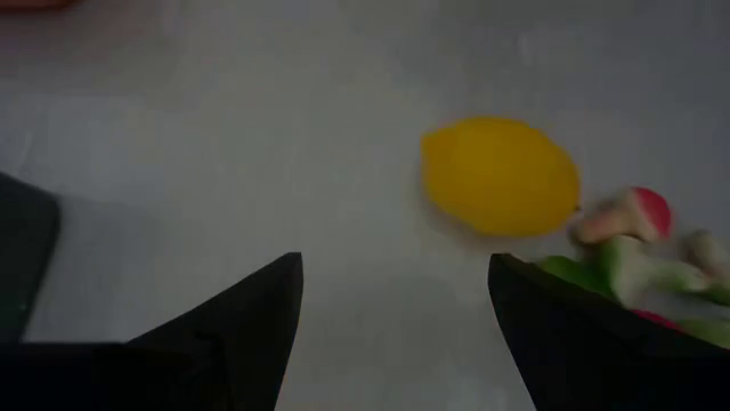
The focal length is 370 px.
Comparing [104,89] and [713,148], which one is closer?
[713,148]

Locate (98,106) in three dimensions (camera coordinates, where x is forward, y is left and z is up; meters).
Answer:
(0.235, 0.173, 0.066)

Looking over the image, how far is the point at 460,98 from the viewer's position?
8.44 inches

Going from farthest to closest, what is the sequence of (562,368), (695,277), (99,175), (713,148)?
(99,175) > (713,148) > (695,277) > (562,368)

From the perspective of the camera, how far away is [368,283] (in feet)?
0.656

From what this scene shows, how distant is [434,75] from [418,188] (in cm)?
6.9

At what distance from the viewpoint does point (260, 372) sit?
7.4 centimetres

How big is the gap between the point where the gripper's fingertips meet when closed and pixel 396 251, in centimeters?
9.4

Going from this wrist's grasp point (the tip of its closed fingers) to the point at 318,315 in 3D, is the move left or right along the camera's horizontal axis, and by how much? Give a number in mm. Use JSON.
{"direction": "left", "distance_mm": 36}

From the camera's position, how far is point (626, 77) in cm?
20.6

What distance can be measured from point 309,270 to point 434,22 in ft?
0.546

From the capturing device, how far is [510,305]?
94 mm

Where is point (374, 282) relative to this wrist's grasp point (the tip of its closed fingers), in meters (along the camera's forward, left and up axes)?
(0.090, 0.006, -0.021)

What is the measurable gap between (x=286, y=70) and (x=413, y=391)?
19.6 cm

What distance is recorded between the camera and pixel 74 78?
0.791 ft

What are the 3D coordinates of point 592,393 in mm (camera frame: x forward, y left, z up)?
(66, -41, -33)

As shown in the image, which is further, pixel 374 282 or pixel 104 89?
pixel 104 89

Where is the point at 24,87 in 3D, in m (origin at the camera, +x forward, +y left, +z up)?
(0.243, 0.228, 0.081)

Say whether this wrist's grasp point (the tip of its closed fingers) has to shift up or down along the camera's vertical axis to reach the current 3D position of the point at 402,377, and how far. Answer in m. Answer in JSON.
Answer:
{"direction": "down", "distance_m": 0.067}

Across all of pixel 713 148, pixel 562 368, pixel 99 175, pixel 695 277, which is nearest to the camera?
pixel 562 368

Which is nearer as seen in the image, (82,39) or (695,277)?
(695,277)

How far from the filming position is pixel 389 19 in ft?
0.748

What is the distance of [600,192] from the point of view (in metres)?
0.189

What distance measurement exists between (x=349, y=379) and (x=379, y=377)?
15 millimetres

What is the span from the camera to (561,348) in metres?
0.075

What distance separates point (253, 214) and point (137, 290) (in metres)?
0.078

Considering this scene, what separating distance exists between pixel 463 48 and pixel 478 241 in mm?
115
